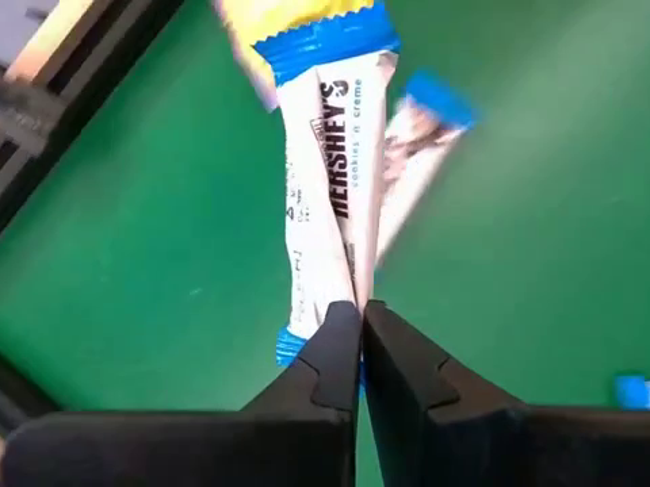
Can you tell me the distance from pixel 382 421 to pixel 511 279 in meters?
0.142

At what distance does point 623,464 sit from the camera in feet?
0.119

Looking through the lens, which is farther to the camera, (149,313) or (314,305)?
(149,313)

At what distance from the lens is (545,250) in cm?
19.9

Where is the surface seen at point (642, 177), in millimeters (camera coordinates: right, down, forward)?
(141, -29, 194)

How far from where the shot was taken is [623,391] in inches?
7.90

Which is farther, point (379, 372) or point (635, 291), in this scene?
point (635, 291)

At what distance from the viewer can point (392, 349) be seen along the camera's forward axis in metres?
0.078

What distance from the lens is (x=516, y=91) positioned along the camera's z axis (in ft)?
0.636

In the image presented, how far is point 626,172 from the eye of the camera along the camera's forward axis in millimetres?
195

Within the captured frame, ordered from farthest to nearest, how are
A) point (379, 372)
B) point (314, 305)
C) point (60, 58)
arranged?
1. point (60, 58)
2. point (314, 305)
3. point (379, 372)

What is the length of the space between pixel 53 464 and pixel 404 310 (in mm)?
180

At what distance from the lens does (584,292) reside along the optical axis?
0.657 feet

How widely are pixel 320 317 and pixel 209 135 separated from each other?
128 millimetres

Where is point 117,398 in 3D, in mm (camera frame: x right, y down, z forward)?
(-104, 77, 216)

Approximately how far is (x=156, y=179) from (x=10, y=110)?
0.203ft

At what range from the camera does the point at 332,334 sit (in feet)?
0.274

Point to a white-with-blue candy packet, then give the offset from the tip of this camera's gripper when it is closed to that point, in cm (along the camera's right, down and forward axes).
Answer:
(327,150), offset (-0.9, -4.2, -0.8)
